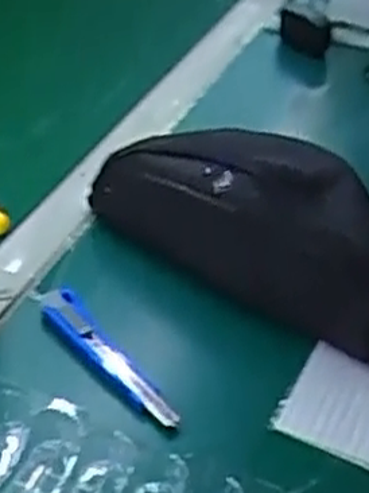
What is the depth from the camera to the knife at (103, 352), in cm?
59.3
